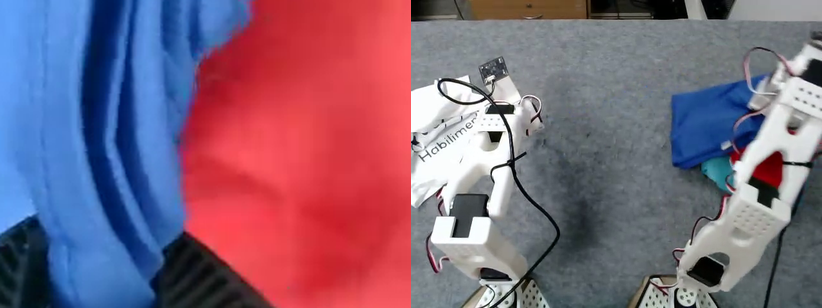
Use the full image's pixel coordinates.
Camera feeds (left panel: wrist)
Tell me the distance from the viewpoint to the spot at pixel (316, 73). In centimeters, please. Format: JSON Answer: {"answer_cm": 18.3}
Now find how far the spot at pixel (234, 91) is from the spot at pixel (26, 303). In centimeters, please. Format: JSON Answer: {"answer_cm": 9.7}
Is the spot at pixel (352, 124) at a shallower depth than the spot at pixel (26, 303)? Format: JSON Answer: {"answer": false}
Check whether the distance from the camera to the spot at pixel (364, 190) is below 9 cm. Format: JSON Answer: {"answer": false}
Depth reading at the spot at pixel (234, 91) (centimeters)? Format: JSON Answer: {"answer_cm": 18.5}
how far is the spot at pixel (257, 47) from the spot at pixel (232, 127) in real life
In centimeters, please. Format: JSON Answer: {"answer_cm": 2.3}
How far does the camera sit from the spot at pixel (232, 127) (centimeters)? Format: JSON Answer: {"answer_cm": 18.5}
